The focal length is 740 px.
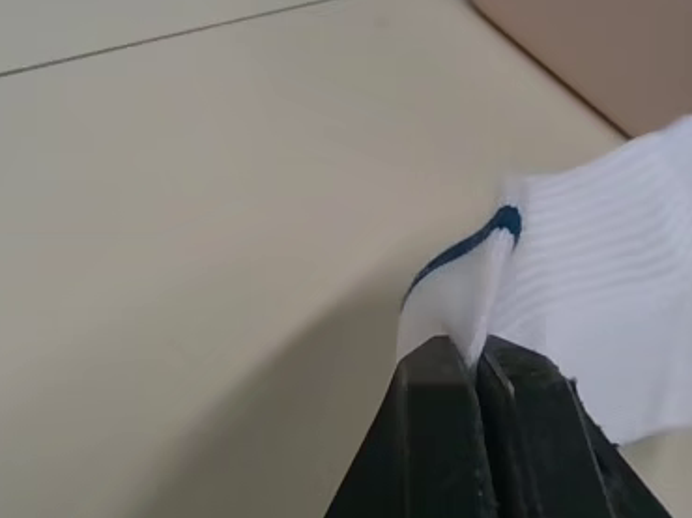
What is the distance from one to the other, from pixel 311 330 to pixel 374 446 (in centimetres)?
16.6

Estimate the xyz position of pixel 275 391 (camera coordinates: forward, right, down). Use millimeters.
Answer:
(215, -20, 39)

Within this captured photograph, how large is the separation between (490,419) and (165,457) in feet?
0.45

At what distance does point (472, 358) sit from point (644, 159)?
0.11 metres

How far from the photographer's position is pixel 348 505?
66 mm

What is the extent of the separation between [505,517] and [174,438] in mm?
146

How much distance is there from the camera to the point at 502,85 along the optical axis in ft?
1.34

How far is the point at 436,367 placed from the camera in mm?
79

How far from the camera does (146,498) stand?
0.592ft

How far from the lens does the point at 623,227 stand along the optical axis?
163mm

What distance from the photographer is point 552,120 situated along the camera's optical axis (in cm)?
40.0

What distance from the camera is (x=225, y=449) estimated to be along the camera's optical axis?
197 millimetres

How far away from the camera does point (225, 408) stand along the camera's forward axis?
0.674ft

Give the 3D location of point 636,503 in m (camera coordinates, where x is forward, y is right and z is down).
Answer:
(0.063, 0.026, 0.022)

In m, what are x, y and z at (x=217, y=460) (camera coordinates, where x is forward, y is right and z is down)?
(0.194, -0.033, 0.053)

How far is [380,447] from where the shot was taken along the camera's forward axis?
0.07m
